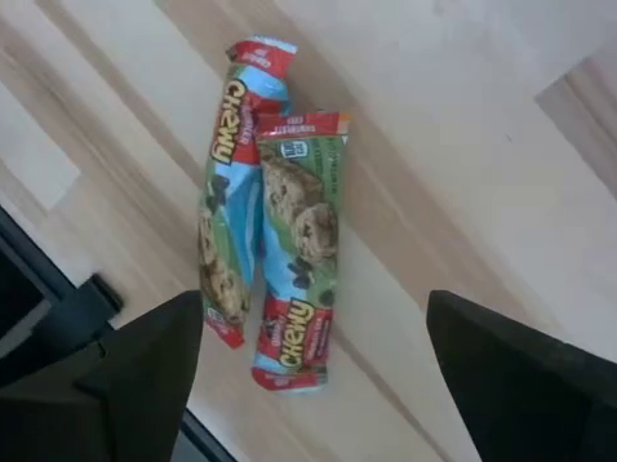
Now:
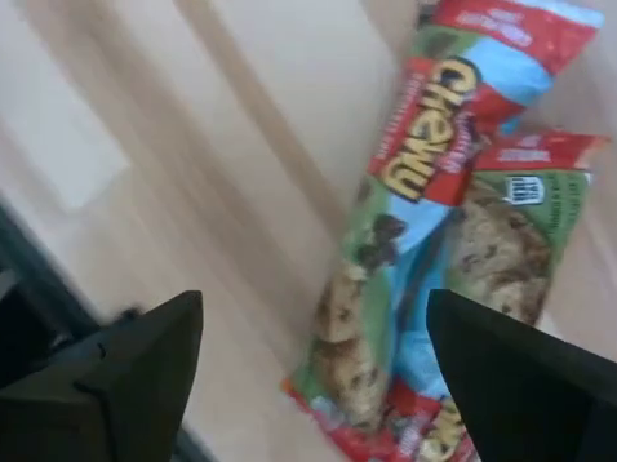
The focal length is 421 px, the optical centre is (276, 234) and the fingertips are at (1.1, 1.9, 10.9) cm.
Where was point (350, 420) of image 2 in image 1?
[226, 317]
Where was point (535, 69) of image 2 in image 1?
[273, 79]
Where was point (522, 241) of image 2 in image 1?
[299, 181]
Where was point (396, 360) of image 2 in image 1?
[264, 279]
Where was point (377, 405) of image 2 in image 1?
[238, 303]
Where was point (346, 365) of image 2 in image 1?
[216, 279]
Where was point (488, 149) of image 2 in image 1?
[262, 127]
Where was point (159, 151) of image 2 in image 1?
[98, 162]
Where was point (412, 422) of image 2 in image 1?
[277, 321]
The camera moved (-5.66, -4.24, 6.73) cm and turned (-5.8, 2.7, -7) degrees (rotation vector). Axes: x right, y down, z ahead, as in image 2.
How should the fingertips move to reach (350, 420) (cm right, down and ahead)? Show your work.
In image 1: (226, 317)
Lens distortion: small
With the camera's turn undone = (226, 317) rotated by (5.8, -2.7, 7) degrees = (200, 266)
Parallax in y = 266 − 420 = -154 px
Pixels from centre = 266 − 234 = 32 px
Depth = (focal length × move down − pixels from centre × move ahead) ÷ parallax = (421 × (-4.24) − 32 × 6.73) ÷ (-154) = (-1785.04 − 215.36) ÷ (-154) = -2000.4 ÷ (-154) = 13.0 cm
Right of the camera = (x − centre x) × depth ÷ focal length = (350 − 276) × 13.0 ÷ 421 = 2.3 cm
Down from the camera = (y − centre y) × depth ÷ focal length = (420 − 234) × 13.0 ÷ 421 = 5.7 cm
From the fingertips = (right, down, depth) − fingertips = (2.3, 5.7, 13.0) − (1.1, 1.9, 10.9) = (1.2, 3.8, 2.1) cm
Between the fingers? no
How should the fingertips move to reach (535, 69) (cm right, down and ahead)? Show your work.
In image 1: (273, 79)
Lens distortion: small
With the camera's turn undone = (273, 79) rotated by (5.8, -2.7, 7) degrees = (275, 28)
Parallax in x = 275 − 535 = -260 px
Pixels from centre = 275 − 276 = -1 px
Depth = (focal length × move right − pixels from centre × move ahead) ÷ parallax = (421 × (-5.66) − (-1) × 6.73) ÷ (-260) = (-2382.86 − (-6.73)) ÷ (-260) = -2376.13 ÷ (-260) = 9.1 cm
Right of the camera = (x − centre x) × depth ÷ focal length = (535 − 276) × 9.1 ÷ 421 = 5.6 cm
Down from the camera = (y − centre y) × depth ÷ focal length = (69 − 234) × 9.1 ÷ 421 = -3.6 cm
From the fingertips = (right, down, depth) − fingertips = (5.6, -3.6, 9.1) − (1.1, 1.9, 10.9) = (4.5, -5.5, -1.8) cm
Between the fingers? no
